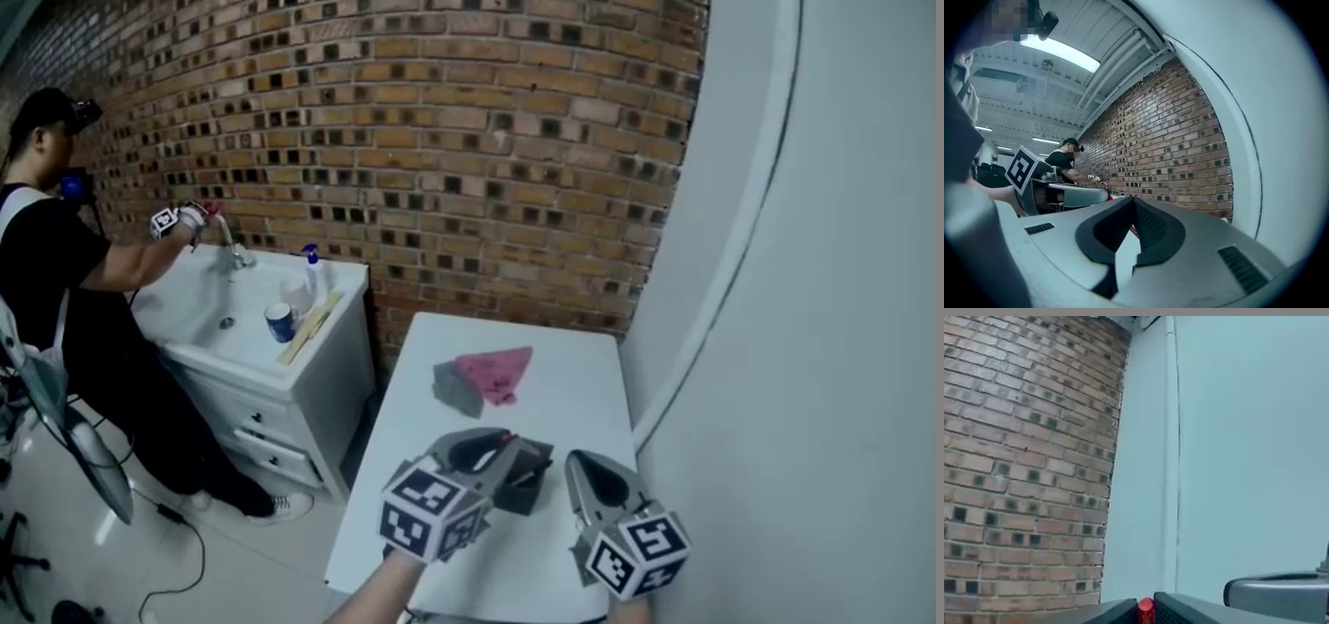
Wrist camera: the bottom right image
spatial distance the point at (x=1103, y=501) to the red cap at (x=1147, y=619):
75.8 cm
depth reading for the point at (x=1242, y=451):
43.1 cm
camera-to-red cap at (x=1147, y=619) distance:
8.6 cm
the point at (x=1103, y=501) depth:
82.6 cm
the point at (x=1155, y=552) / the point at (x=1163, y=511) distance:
13.0 cm
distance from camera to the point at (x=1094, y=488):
81.7 cm
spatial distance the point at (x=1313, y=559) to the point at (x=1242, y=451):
28.8 cm
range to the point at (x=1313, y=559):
24.0 cm
